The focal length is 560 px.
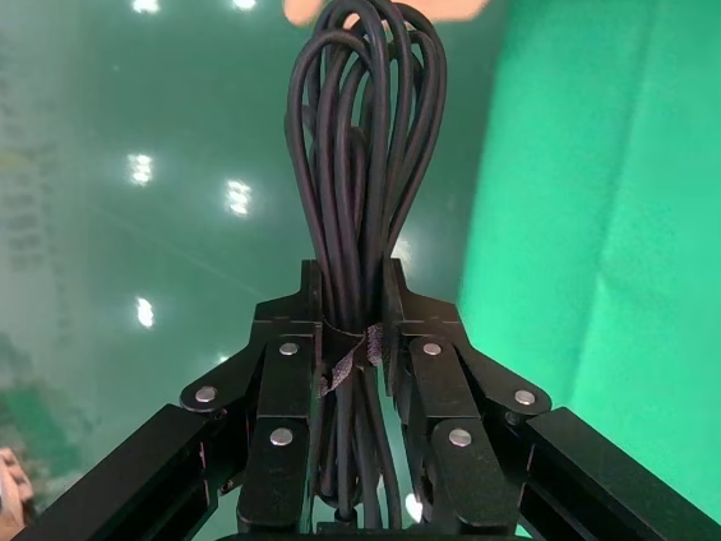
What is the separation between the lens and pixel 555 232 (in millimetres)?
382

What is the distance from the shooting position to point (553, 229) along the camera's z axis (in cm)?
38.2

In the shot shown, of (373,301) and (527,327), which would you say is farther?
(527,327)

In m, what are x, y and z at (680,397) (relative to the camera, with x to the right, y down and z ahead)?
(0.191, 0.076, 0.345)

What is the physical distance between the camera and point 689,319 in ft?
1.10

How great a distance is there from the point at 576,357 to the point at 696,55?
194 millimetres

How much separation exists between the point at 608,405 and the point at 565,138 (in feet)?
0.58

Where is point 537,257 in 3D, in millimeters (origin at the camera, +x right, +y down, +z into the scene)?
(122, -9, 393)

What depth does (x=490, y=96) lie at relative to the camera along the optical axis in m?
0.40

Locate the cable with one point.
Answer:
(365, 161)

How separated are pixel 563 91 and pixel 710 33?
81mm

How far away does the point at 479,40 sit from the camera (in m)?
0.40

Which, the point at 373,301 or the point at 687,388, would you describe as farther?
the point at 687,388

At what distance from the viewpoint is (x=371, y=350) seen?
15.9 cm

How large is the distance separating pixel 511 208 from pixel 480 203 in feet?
0.08

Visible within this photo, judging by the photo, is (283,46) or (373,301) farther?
(283,46)

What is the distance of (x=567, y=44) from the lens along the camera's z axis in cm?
36.1

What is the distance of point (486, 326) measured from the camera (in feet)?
1.41
